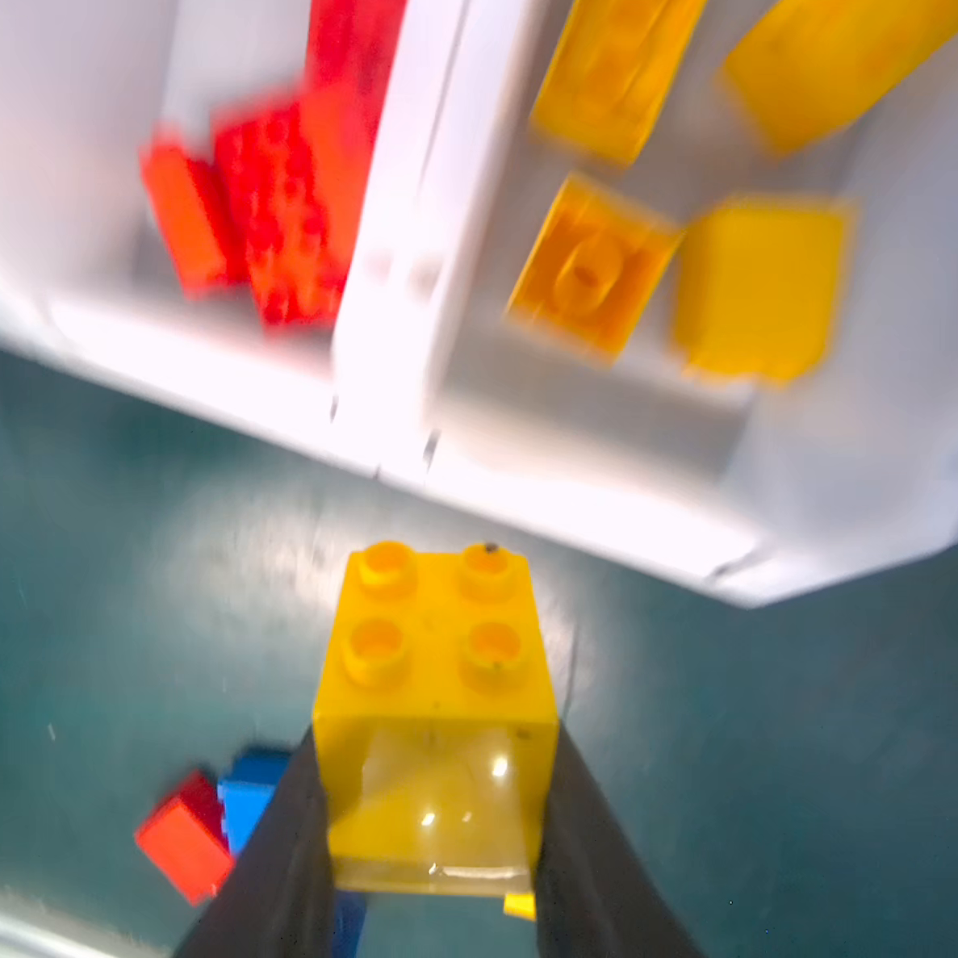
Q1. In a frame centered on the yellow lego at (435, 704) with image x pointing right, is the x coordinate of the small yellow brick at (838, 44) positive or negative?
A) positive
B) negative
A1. A

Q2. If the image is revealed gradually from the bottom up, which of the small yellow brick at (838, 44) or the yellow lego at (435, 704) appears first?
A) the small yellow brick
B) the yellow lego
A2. B

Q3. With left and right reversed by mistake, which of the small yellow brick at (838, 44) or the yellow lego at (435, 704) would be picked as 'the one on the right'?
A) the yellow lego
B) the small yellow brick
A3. A

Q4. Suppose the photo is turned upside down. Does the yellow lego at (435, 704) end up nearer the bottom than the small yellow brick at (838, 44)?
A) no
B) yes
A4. A

